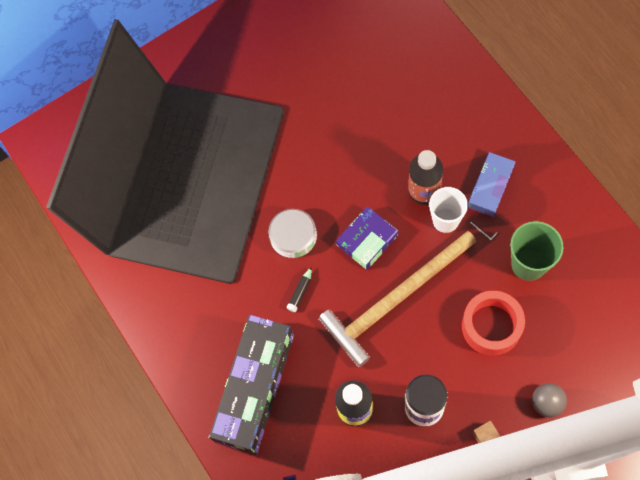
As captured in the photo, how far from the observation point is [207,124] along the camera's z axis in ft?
6.155

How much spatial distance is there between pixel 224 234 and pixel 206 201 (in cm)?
7.5

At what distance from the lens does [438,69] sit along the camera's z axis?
189.6cm

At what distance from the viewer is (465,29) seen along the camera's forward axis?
6.301 ft

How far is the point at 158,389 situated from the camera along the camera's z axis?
172.8cm

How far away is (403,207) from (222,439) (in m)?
0.531

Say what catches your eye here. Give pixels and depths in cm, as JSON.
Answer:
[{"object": "box", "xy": [491, 184], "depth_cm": 178.3}]

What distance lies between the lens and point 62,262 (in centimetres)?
282.2

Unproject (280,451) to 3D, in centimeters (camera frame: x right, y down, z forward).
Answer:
(-6.7, 35.9, 167.9)

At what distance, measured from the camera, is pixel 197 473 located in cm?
260.2

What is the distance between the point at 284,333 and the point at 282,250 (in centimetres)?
16.6

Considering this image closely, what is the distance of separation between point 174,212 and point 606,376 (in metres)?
0.819

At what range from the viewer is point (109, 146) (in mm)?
1749

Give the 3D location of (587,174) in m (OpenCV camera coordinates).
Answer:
(0.489, -0.120, 1.806)

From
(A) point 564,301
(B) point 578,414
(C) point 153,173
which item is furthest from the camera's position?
(C) point 153,173

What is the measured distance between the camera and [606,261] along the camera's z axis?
1.750 metres

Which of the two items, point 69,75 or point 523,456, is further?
point 69,75

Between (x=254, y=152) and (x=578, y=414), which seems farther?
(x=254, y=152)
